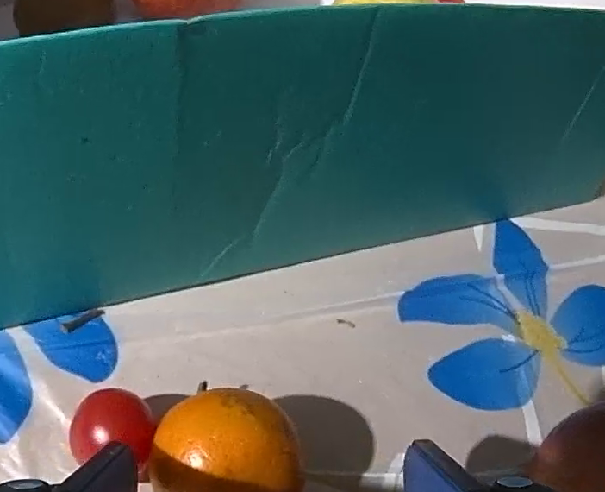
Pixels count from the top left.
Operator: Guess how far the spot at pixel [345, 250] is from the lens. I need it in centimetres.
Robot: about 24cm
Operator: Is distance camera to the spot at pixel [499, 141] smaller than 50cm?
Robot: yes
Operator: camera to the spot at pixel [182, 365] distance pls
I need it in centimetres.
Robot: about 20cm
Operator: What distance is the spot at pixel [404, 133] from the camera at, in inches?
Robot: about 8in
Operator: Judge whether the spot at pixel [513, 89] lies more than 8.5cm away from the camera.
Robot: yes
